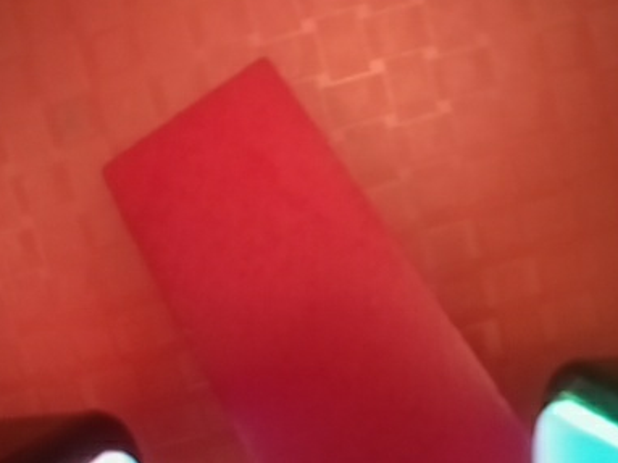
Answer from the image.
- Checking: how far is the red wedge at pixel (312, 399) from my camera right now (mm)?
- Depth: 74 mm.
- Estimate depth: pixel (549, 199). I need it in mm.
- Roughly 86 mm.
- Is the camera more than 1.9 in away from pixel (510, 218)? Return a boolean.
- true
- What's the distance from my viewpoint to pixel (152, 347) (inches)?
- Close to 3.5 in.
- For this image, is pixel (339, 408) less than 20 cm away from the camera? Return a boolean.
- true
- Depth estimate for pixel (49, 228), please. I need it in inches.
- It's 3.5 in away.
